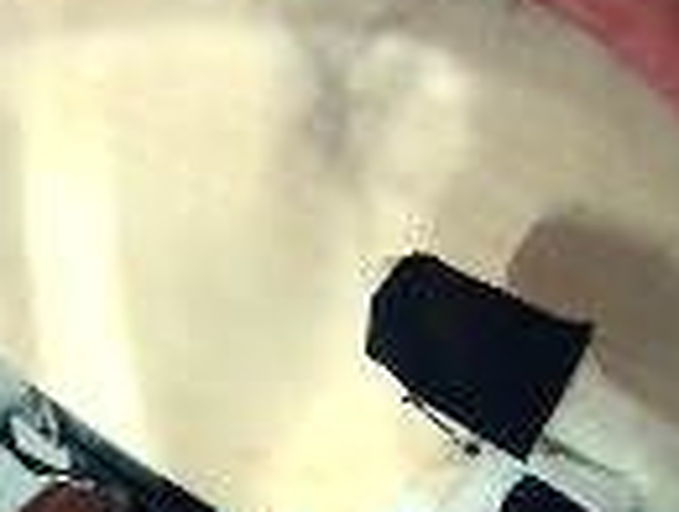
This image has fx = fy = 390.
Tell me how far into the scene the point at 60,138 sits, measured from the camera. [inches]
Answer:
5.2 inches
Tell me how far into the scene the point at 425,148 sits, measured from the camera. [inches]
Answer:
3.5 inches
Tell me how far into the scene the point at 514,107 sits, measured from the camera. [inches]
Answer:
3.2 inches
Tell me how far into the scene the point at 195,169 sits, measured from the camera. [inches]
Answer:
4.4 inches
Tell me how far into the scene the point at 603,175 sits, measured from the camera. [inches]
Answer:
3.0 inches
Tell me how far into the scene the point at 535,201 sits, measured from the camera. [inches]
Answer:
3.3 inches
